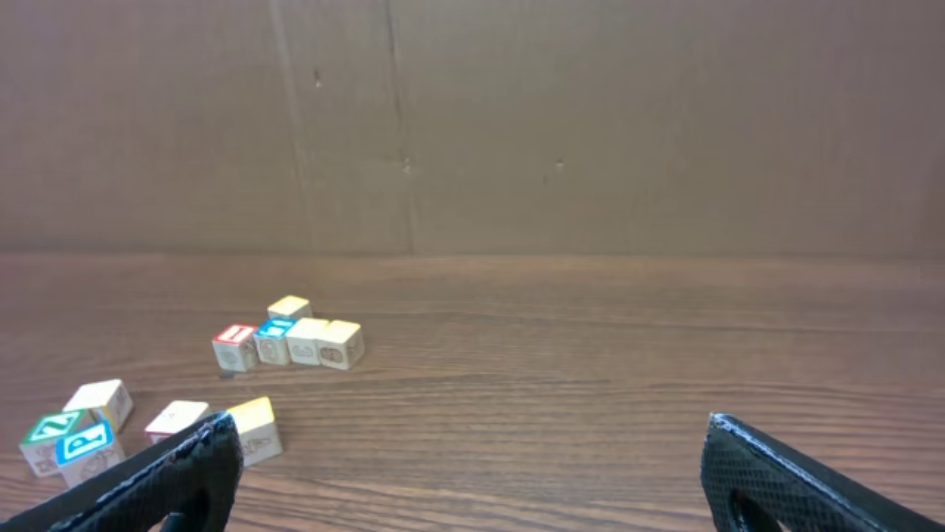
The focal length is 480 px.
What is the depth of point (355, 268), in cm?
62.9
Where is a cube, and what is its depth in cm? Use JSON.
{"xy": [64, 423], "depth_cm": 34.0}
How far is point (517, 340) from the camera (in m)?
0.46
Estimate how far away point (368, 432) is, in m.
0.36
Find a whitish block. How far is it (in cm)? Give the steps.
Location: (254, 415)
Edge pixels: (248, 403), (264, 458)
Apparent span = sqrt((264 - 248)^2 + (458 - 403)^2) = 57 px
Physical span: about 4.1 cm
Depth = focal length * physical span / apparent span = 480 * 4.1 / 57 = 34.5 cm
